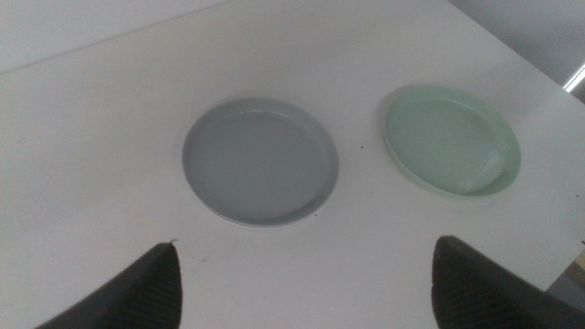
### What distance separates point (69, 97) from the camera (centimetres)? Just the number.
53.8

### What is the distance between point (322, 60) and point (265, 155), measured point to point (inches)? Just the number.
8.2

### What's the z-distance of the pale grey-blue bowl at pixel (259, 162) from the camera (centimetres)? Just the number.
50.6

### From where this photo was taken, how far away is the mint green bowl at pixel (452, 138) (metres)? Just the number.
0.569

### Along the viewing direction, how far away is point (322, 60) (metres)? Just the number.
0.635

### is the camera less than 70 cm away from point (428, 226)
Yes.

